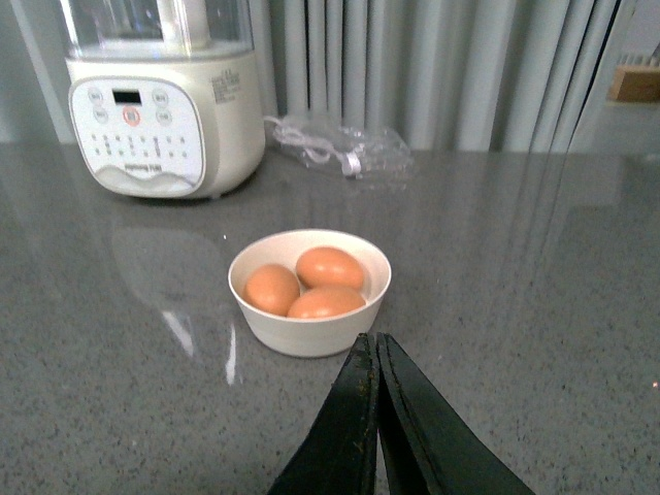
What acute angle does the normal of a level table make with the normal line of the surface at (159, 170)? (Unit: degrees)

88 deg

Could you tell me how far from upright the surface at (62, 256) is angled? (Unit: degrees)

90 deg

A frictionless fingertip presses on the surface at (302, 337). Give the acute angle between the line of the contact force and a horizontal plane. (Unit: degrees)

15 deg

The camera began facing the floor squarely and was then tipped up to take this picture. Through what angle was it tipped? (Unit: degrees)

60 deg

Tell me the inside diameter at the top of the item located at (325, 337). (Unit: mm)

110 millimeters

